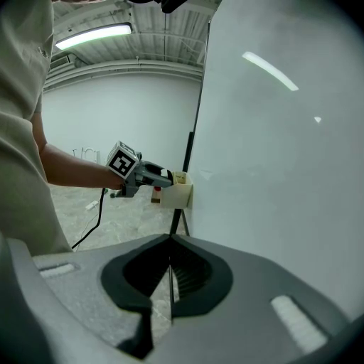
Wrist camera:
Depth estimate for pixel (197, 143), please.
35.2 cm
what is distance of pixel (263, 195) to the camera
10.6 cm
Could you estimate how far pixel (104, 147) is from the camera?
209.4 cm
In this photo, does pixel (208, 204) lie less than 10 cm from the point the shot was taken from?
no
